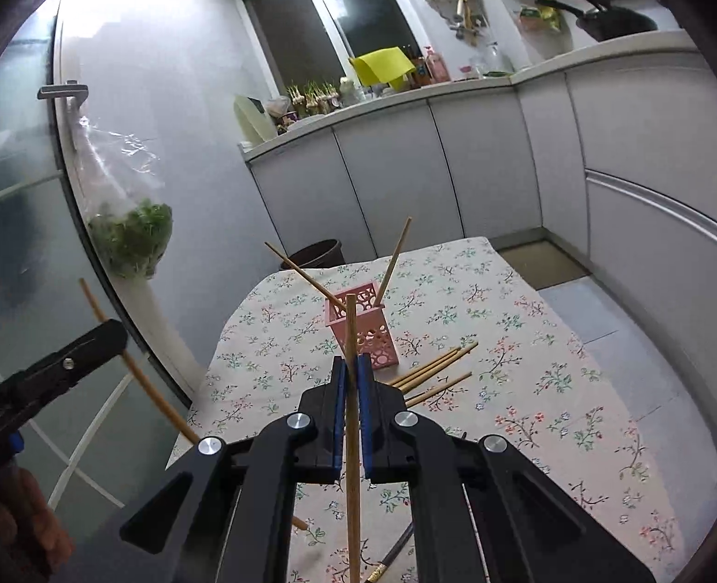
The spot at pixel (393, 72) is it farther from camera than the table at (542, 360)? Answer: yes
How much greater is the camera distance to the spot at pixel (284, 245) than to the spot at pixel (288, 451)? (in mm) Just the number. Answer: 1221
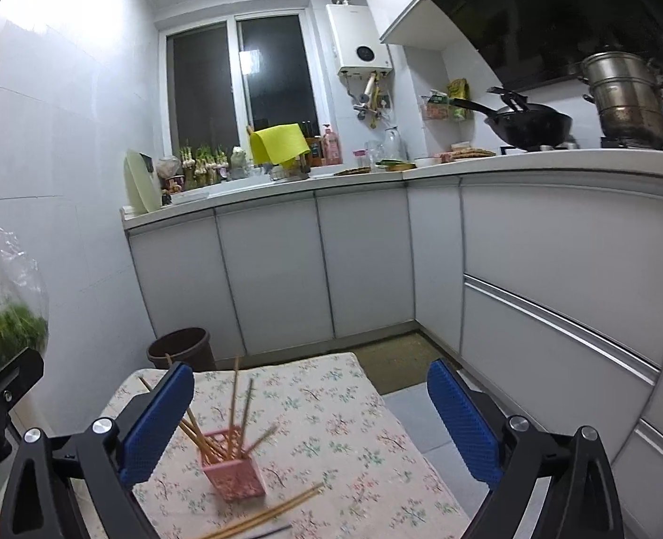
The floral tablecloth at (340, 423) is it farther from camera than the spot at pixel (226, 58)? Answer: no
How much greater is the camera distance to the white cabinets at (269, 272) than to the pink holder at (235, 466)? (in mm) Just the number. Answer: 863
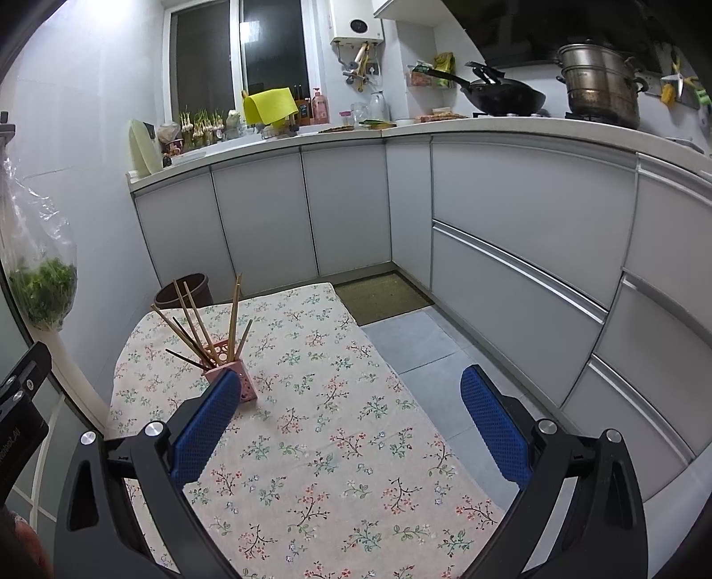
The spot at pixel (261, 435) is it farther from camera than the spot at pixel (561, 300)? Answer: no
